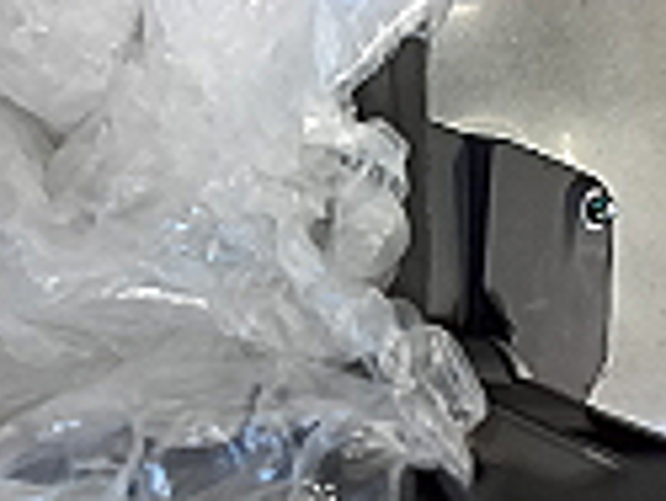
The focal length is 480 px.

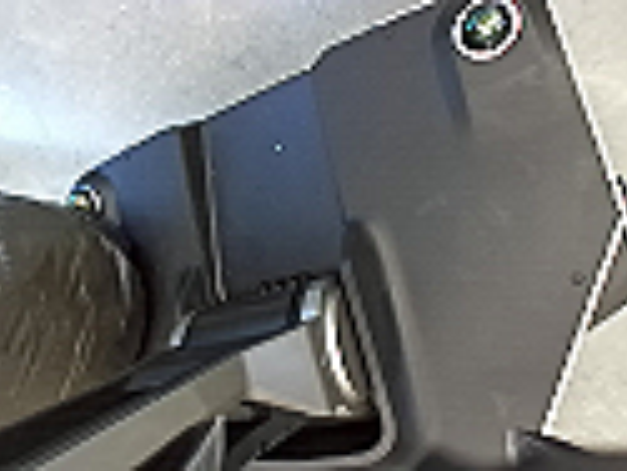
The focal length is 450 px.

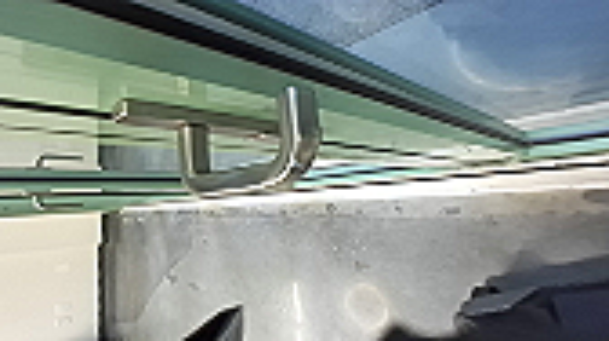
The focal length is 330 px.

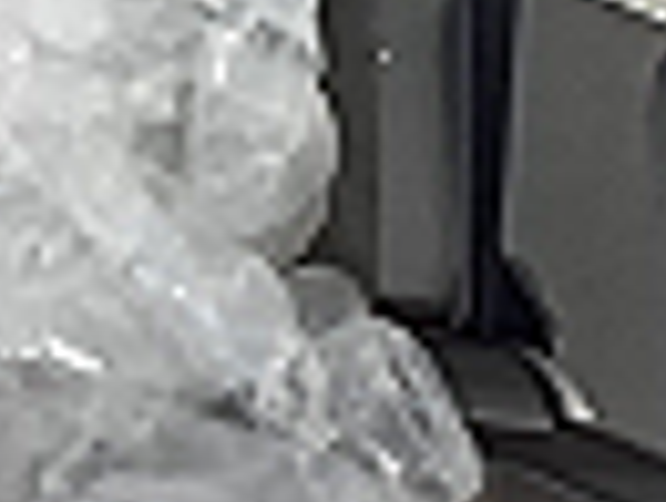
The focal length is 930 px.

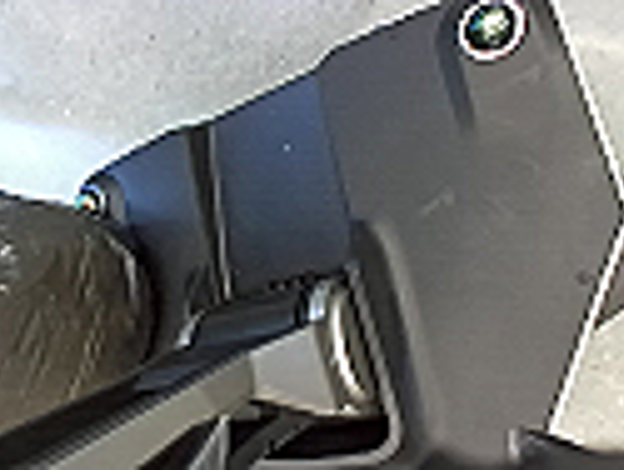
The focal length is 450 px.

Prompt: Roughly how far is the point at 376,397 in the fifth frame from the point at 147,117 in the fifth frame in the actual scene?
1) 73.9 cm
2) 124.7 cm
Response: 1)

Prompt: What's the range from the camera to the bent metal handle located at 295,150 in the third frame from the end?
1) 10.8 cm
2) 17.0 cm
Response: 2)

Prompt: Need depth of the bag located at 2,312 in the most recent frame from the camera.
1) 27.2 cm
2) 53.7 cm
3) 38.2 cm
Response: 3)

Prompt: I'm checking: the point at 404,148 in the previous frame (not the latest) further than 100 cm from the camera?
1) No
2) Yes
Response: 1)

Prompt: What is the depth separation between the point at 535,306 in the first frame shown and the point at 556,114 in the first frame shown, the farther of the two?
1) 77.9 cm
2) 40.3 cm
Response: 2)

